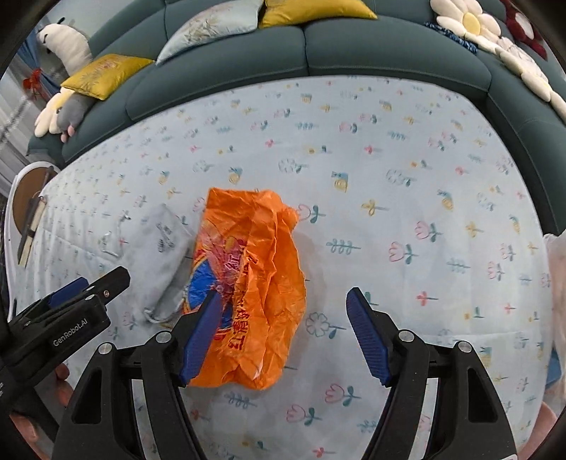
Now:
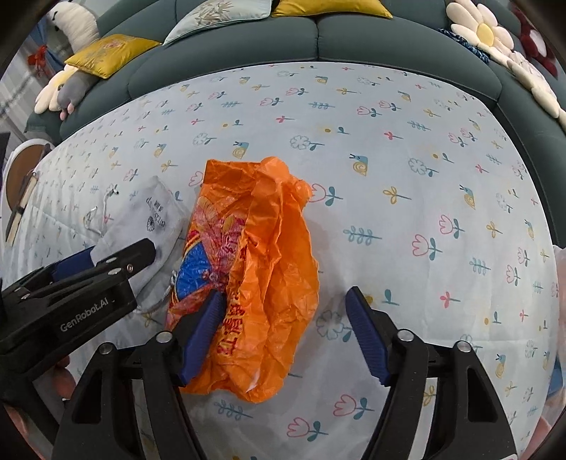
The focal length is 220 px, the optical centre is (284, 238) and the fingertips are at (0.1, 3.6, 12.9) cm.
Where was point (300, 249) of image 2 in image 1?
[290, 263]
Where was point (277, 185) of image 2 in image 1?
[273, 215]
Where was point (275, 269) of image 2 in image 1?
[271, 280]
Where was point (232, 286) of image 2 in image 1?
[237, 295]
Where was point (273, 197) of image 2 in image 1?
[270, 224]
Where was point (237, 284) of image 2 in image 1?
[241, 293]
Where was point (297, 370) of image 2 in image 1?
[292, 363]
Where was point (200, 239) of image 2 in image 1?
[206, 257]
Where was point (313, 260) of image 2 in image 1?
[301, 272]
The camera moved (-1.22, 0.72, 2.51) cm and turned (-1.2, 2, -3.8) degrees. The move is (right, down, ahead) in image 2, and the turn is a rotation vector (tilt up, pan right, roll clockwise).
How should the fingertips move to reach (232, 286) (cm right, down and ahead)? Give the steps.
Same point in image 1: (237, 295)
Lens distortion: small
Without the rotation = (237, 295) rotated by (1.2, -2, 3.8) degrees = (226, 287)
Parallax in x = 226 − 232 = -6 px, too small to triangulate
Depth by eye ≈ 11.0 cm
Right of the camera = (x − centre x) × depth / focal length = (232 − 284) × 11.0 / 220 = -2.6 cm
Down from the camera = (y − centre y) × depth / focal length = (286 − 238) × 11.0 / 220 = 2.4 cm
From the fingertips = (right, down, depth) − fingertips = (-2.6, 2.4, 11.0) − (0.1, 3.6, 12.9) = (-2.7, -1.2, -1.9) cm
Would the fingertips close on that exact spot? maybe
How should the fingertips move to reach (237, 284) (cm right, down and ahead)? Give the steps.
Same point in image 1: (241, 293)
Lens distortion: too large to triangulate
Depth by eye ≈ 11.0 cm
Right of the camera = (x − centre x) × depth / focal length = (237 − 284) × 11.0 / 220 = -2.4 cm
Down from the camera = (y − centre y) × depth / focal length = (284 − 238) × 11.0 / 220 = 2.3 cm
From the fingertips = (right, down, depth) − fingertips = (-2.4, 2.3, 11.0) − (0.1, 3.6, 12.9) = (-2.5, -1.3, -1.9) cm
Would the fingertips close on that exact spot? maybe
